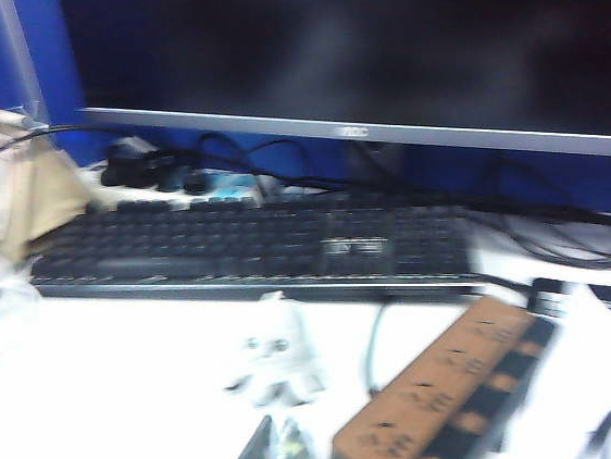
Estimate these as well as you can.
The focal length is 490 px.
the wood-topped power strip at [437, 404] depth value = 30.6 cm.
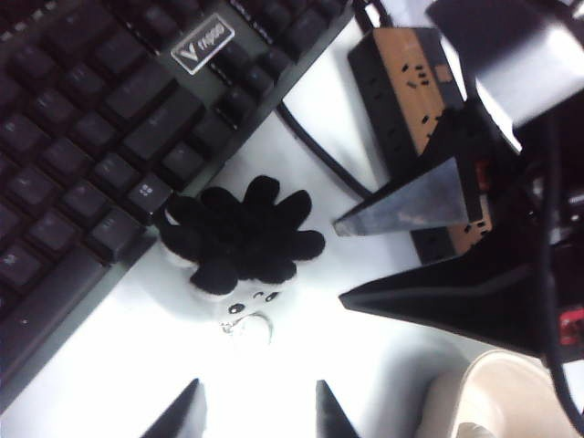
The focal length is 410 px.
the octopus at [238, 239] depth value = 20.7 cm.
